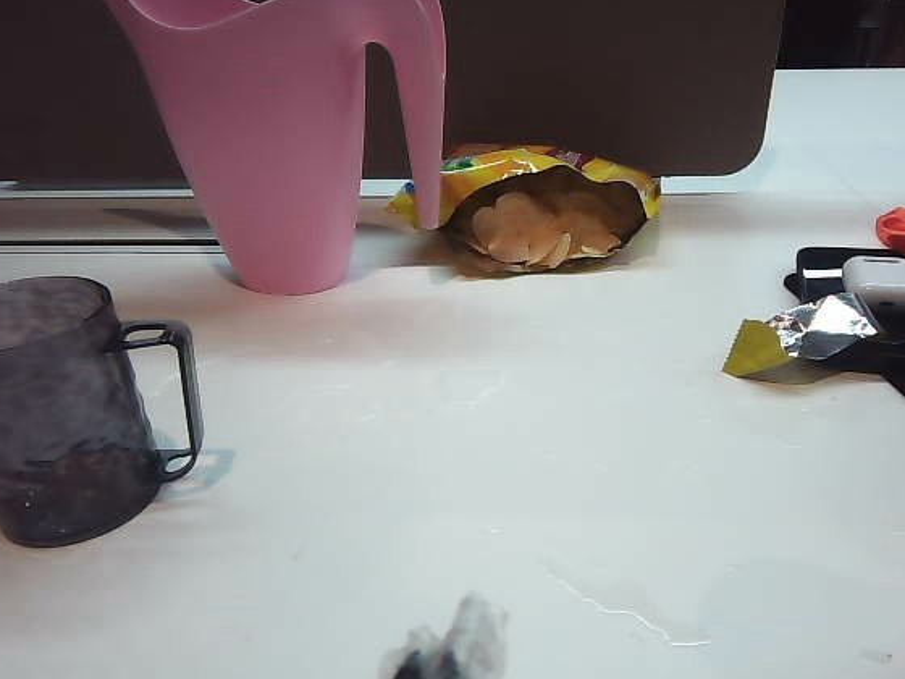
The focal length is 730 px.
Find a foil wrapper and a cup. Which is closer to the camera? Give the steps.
Foil wrapper: at (791, 338), depth ≈ 41.5 cm
Cup: at (55, 408), depth ≈ 29.6 cm
Comparison: 29.6 < 41.5
Closer to the camera: cup
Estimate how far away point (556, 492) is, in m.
0.348
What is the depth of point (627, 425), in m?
0.393
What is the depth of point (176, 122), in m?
0.488
